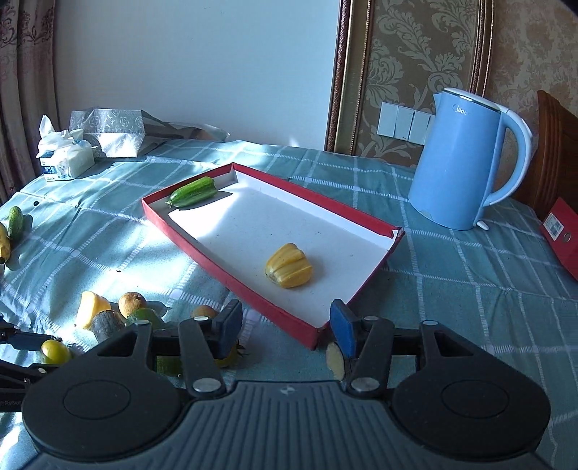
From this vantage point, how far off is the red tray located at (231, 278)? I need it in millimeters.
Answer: Looks like 257 millimeters.
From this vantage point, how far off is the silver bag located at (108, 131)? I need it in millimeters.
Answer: Looks like 539 millimeters.
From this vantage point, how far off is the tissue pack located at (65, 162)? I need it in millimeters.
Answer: Looks like 451 millimeters.
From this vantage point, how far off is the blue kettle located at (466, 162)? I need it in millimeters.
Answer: Looks like 356 millimeters.
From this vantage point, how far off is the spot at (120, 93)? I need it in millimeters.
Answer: Looks like 759 millimeters.
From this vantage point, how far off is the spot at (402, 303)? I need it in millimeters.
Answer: Looks like 278 millimeters.
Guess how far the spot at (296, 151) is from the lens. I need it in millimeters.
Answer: Looks like 621 millimeters.
